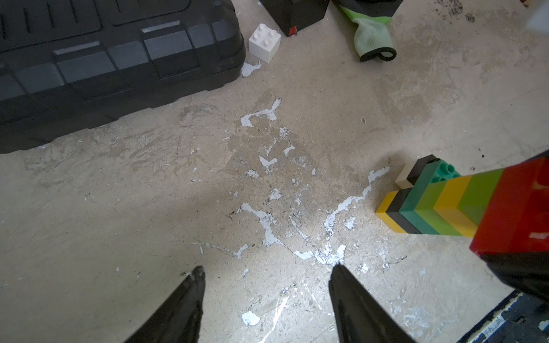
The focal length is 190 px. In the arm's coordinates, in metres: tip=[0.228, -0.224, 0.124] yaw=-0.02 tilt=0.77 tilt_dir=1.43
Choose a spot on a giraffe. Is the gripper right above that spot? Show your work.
Giraffe: pixel (439, 205)
Where the gripper would land: (260, 252)
Error right in the picture: about 0.140 m
Error up in the picture: about 0.039 m
Picture right, in the arm's axes = (cos(yaw), sin(yaw)) = (cos(-0.02), sin(-0.02)) = (1.000, -0.020)
Picture up, in the arm's axes = (-sin(yaw), cos(yaw)) = (0.020, 1.000)
Move = error right * picture right + error up * picture up = 0.140 * (1.000, -0.020) + 0.039 * (0.020, 1.000) = (0.141, 0.036) m
New position = tip + move = (0.228, -0.224) + (0.141, 0.036) = (0.369, -0.188) m
Length of the move = sqrt(0.141^2 + 0.036^2) = 0.146 m
Lined up (within 0.02 m)? 0.146 >= 0.02, so no
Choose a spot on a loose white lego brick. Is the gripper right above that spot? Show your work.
Loose white lego brick: pixel (265, 42)
Where the gripper would land: (260, 252)
Error right in the picture: about 0.000 m
Error up in the picture: about 0.236 m
Picture right, in the arm's axes = (cos(yaw), sin(yaw)) = (cos(-0.02), sin(-0.02)) = (1.000, -0.020)
Picture up, in the arm's axes = (-sin(yaw), cos(yaw)) = (0.020, 1.000)
Move = error right * picture right + error up * picture up = 0.000 * (1.000, -0.020) + 0.236 * (0.020, 1.000) = (0.005, 0.236) m
New position = tip + move = (0.228, -0.224) + (0.005, 0.236) = (0.233, 0.012) m
Length of the move = sqrt(0.005^2 + 0.236^2) = 0.236 m
Lined up (within 0.02 m)? 0.236 >= 0.02, so no
